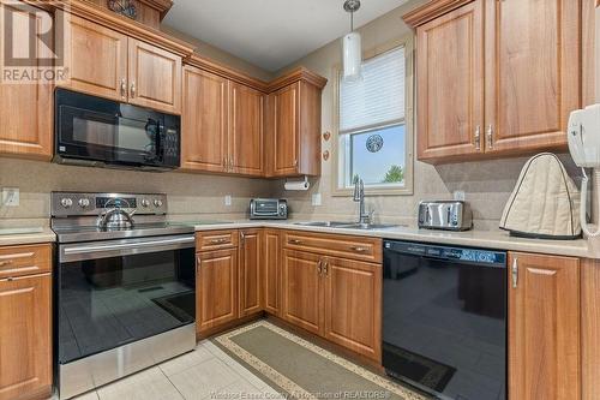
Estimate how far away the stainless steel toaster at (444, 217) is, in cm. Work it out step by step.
Edge pixels: (417, 215), (472, 215)
Real span ≈ 36.6 cm
Span in pixels = 472 - 417 = 55 px
Focal length ≈ 290 px
Distance = focal length * real span / span in pixels = 290 * 36.6 / 55 = 193.0 cm
